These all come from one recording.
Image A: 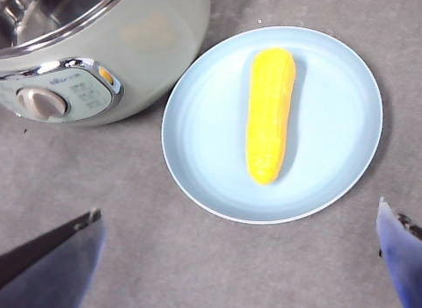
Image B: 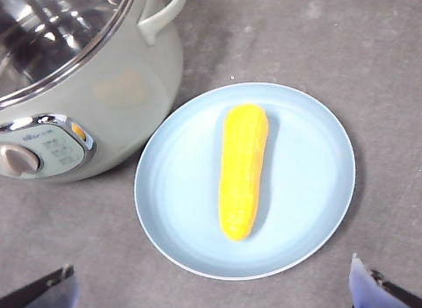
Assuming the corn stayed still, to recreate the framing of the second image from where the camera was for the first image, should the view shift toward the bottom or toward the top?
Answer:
toward the top
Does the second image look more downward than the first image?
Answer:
no
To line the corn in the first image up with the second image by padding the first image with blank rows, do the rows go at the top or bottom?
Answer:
top
